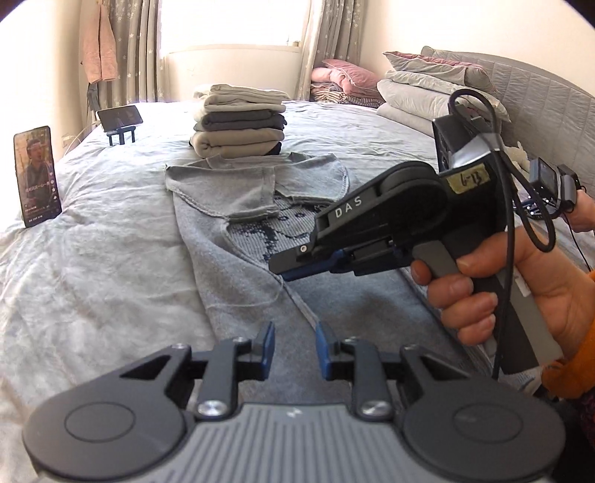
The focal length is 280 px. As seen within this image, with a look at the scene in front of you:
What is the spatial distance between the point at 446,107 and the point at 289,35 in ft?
6.665

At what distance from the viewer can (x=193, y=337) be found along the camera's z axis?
195 millimetres

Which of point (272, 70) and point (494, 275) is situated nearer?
point (494, 275)

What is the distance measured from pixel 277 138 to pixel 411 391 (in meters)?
0.582

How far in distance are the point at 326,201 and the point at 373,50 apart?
275.9cm

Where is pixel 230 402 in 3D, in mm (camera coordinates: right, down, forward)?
(-15, 34, 60)

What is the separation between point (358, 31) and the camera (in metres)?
2.066

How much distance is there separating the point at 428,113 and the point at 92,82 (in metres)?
2.286

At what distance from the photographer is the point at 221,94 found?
46.6 centimetres

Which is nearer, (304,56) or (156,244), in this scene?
(156,244)

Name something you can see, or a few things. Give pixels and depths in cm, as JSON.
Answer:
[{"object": "bed", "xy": [92, 268], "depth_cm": 23.9}, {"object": "grey sweater", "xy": [237, 260], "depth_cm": 26.7}]

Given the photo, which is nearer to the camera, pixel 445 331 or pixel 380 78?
pixel 445 331

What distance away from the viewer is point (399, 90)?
1231 mm

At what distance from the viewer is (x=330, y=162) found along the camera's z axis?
1.702 ft

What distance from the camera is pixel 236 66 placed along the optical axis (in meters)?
2.042

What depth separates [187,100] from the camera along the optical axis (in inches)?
81.71

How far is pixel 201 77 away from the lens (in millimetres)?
1998

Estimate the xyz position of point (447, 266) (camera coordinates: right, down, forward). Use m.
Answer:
(0.100, 0.004, 0.160)
